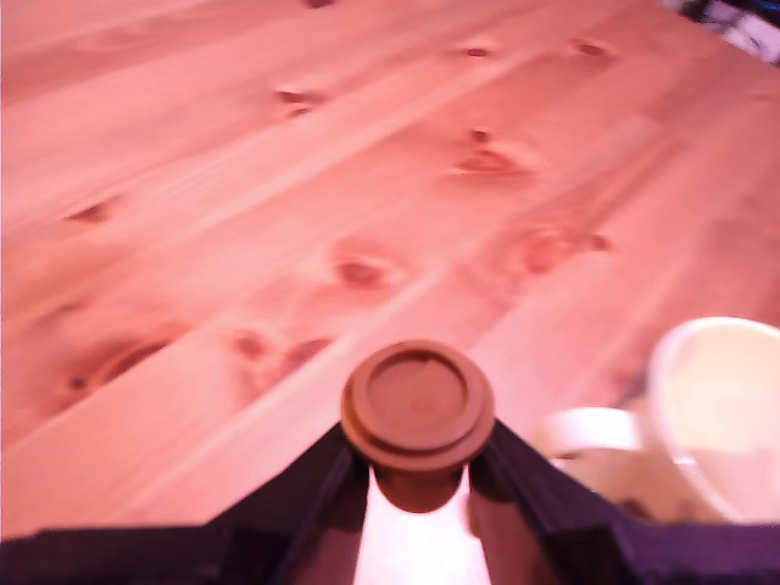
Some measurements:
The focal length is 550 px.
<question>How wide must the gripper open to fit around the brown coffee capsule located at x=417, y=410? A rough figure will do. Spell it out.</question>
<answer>Three centimetres.</answer>
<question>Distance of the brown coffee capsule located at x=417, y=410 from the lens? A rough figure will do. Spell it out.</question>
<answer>Ten centimetres.</answer>
